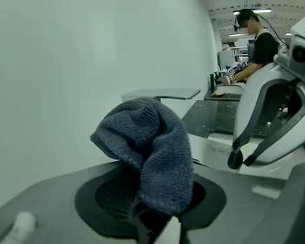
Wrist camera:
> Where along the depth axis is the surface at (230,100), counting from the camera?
72.9 cm
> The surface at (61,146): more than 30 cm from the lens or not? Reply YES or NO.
NO
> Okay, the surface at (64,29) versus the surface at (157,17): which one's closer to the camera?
the surface at (64,29)
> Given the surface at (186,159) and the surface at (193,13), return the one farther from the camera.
the surface at (193,13)
